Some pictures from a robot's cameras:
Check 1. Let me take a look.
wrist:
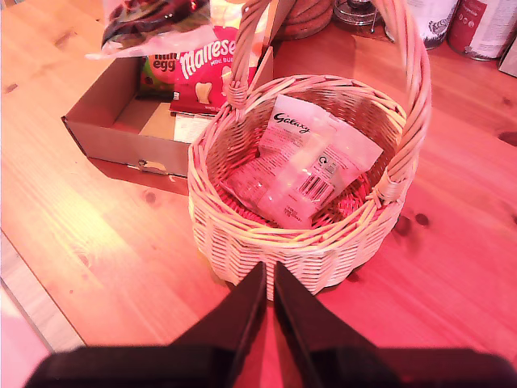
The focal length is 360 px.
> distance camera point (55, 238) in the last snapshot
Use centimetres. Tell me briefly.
The depth is 40.5 centimetres.
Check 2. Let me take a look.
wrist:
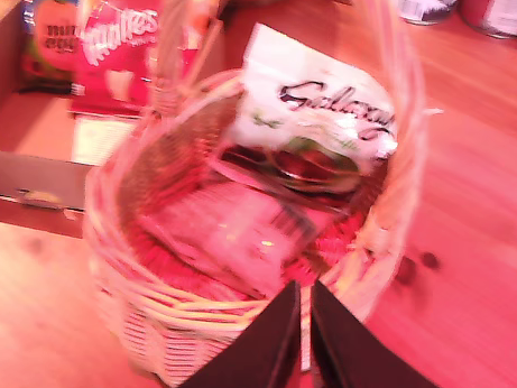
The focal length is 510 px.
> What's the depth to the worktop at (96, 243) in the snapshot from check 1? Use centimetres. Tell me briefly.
It's 40.0 centimetres away.
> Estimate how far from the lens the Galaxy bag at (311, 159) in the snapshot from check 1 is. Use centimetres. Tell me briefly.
Its depth is about 36.2 centimetres.
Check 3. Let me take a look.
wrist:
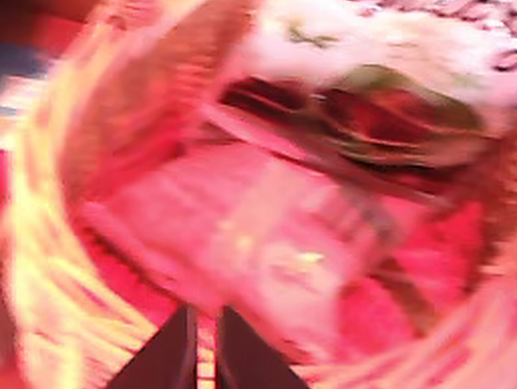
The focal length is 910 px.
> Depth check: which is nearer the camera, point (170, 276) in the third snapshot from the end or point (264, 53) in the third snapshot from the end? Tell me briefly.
Point (170, 276) in the third snapshot from the end is nearer the lens.
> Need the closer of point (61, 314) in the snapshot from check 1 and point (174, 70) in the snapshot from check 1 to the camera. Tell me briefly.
It looks like point (61, 314) in the snapshot from check 1 is nearer.
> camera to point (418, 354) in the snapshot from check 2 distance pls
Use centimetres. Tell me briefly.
35.2 centimetres.
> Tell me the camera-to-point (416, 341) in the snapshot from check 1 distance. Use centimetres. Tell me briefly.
Close to 32.8 centimetres.
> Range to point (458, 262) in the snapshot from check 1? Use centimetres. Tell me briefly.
It's 37.1 centimetres away.
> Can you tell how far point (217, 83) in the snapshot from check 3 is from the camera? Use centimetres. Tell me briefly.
Point (217, 83) in the snapshot from check 3 sits about 36.8 centimetres away.
